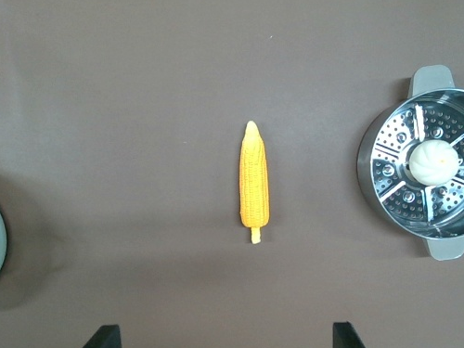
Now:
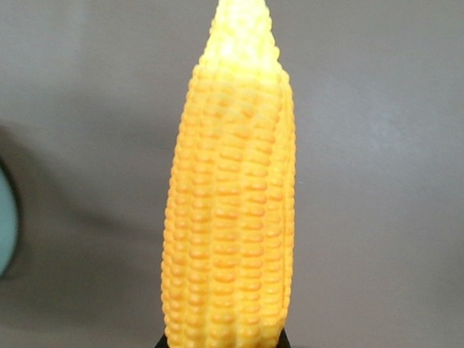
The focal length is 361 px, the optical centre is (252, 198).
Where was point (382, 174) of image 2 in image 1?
[234, 120]
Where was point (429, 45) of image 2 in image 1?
[233, 32]
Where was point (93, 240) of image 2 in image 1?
[59, 224]
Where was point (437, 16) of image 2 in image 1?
[231, 13]
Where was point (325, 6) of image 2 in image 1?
[161, 29]
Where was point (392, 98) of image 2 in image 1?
[222, 70]
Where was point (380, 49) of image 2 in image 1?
[204, 43]
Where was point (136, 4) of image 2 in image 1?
[47, 62]
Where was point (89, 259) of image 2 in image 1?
[60, 238]
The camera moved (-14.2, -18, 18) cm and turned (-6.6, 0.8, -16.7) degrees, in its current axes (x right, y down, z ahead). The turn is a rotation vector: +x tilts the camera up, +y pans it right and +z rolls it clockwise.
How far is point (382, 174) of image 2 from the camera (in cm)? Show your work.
Match in image 1: (234, 120)
Lens distortion: small
Corrected for the turn = (234, 120) rotated by (6.6, -0.8, 16.7) degrees = (258, 73)
Disparity in x = 258 - 382 = -124 px
Pixels from centre = 258 - 252 = 6 px
Depth = (focal length · move right - pixels from centre · move ahead) / disparity = (361 · (-14.2) - 6 · 18) / (-124) = (-5126.2 - 108) / (-124) = -5234.2 / (-124) = 42.2 cm
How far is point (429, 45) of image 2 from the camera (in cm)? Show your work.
Match in image 1: (233, 32)
Lens distortion: small
Corrected for the turn = (233, 32) rotated by (6.6, -0.8, 16.7) degrees = (285, -20)
Disparity in x = 285 - 429 = -144 px
Pixels from centre = 285 - 252 = 33 px
Depth = (focal length · move right - pixels from centre · move ahead) / disparity = (361 · (-14.2) - 33 · 18) / (-144) = (-5126.2 - 594) / (-144) = -5720.2 / (-144) = 39.7 cm
